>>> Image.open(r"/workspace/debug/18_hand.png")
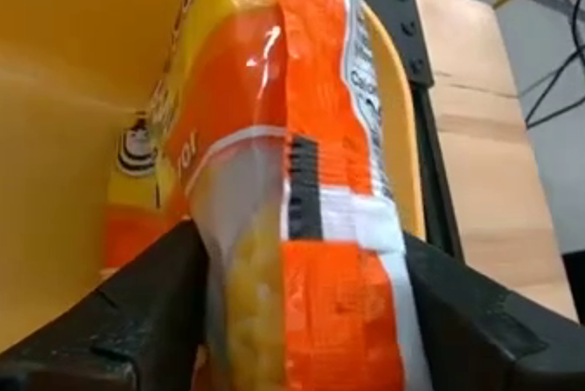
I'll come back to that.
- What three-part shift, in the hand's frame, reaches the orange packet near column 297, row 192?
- To get to the orange packet near column 297, row 192: 0.003 meters to the left, 0.022 meters up and 0.022 meters back.
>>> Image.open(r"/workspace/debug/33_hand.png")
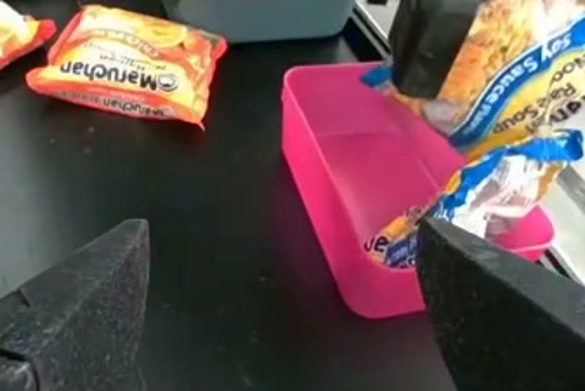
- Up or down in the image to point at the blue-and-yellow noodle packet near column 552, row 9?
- The gripper should go up.
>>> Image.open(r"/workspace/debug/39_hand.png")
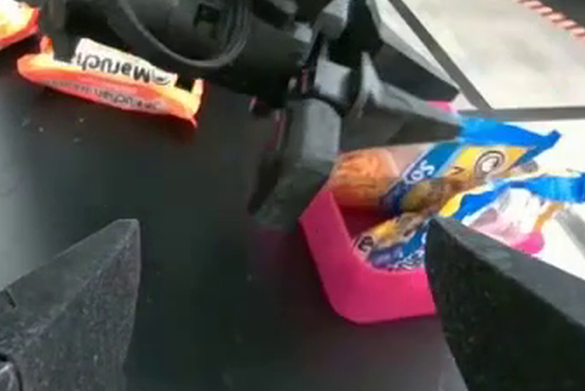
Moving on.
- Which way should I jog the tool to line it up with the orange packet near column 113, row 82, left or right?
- From what I can see, left.
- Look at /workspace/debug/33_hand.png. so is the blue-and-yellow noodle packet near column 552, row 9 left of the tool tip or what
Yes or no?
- No.
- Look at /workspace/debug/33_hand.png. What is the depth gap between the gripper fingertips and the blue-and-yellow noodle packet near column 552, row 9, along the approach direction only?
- 0.182 meters more.
